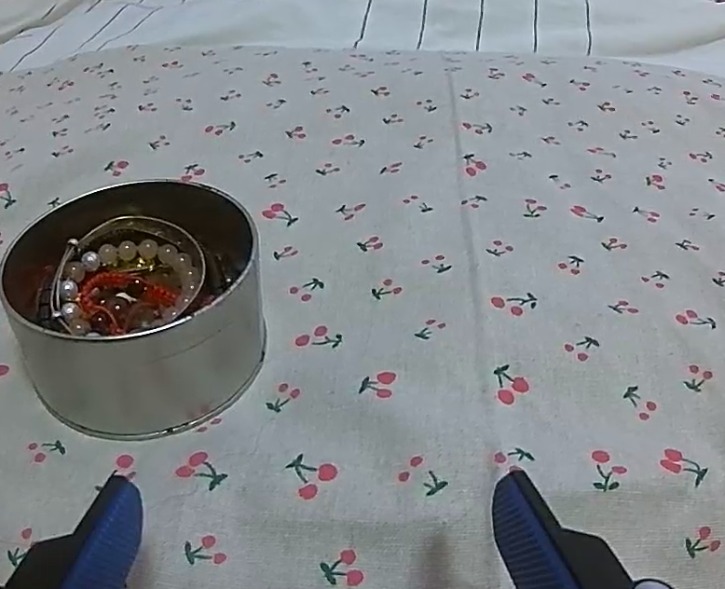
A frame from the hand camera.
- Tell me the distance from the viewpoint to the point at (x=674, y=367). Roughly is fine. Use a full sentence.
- Measured from the camera, the point at (x=674, y=367) is 19cm away.
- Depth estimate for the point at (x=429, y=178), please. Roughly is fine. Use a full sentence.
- The scene depth at the point at (x=429, y=178) is 30cm.
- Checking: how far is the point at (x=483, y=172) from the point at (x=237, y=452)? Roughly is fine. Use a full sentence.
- The point at (x=237, y=452) lies at a distance from the point at (x=483, y=172) of about 20cm.
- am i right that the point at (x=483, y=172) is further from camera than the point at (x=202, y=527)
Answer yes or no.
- yes
